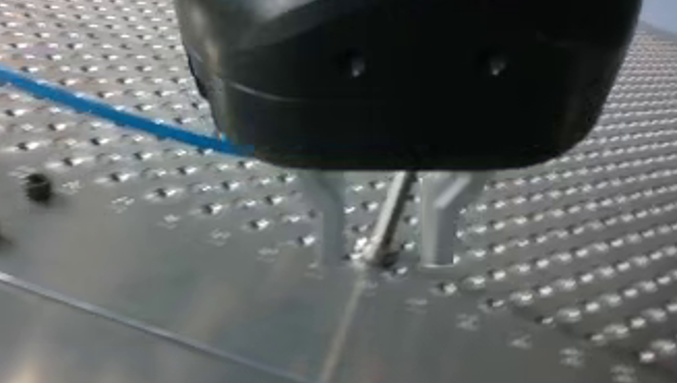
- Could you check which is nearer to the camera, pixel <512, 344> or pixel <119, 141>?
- pixel <512, 344>
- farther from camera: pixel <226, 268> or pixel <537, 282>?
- pixel <537, 282>
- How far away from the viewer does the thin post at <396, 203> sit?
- 24.4 cm
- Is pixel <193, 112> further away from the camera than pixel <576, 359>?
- yes
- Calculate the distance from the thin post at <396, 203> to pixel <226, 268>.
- 6.9 cm
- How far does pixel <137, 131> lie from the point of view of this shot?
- 29.0 cm
